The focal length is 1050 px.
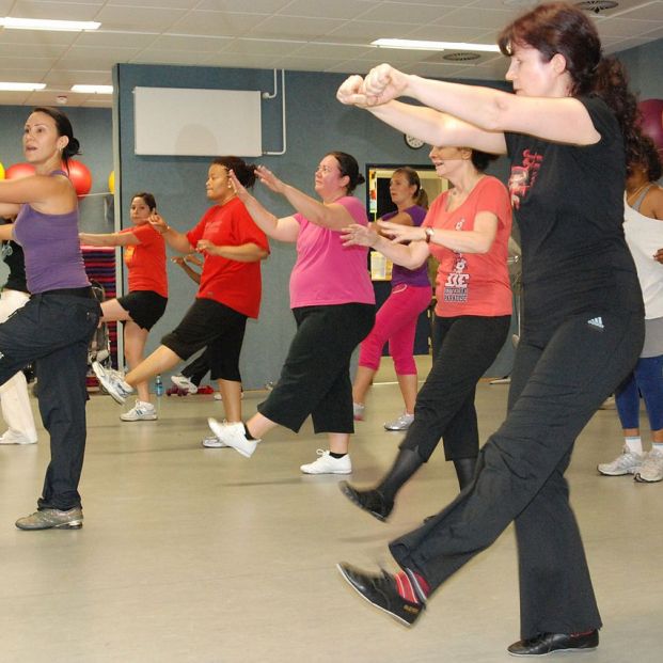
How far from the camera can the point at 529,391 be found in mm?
2344

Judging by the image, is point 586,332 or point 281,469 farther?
point 281,469

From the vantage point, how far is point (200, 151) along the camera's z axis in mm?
9188

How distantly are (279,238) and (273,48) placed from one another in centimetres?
428

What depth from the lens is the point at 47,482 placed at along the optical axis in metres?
3.89

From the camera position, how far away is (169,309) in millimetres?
9258

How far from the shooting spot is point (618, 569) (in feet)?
10.9

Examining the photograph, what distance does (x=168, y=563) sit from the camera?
3.45 m

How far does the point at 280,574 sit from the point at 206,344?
272cm

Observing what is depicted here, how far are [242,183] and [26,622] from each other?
3.51m

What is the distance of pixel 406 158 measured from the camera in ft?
32.9

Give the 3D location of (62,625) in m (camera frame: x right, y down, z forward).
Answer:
(-0.73, 0.80, 2.84)

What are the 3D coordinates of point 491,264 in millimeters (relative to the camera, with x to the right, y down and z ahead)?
(573, -241, 3746)

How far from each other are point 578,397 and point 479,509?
1.08 ft

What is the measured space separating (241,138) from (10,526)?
5.88 m

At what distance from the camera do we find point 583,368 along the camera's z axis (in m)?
2.31

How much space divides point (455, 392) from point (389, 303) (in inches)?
106

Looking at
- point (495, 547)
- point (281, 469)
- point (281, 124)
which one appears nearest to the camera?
point (495, 547)

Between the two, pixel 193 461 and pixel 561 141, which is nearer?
pixel 561 141

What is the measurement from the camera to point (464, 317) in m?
3.74

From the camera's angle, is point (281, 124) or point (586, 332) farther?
point (281, 124)

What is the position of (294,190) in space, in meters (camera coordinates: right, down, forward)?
(-0.15, -0.58, 4.32)

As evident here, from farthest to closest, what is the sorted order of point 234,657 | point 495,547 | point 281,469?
1. point 281,469
2. point 495,547
3. point 234,657
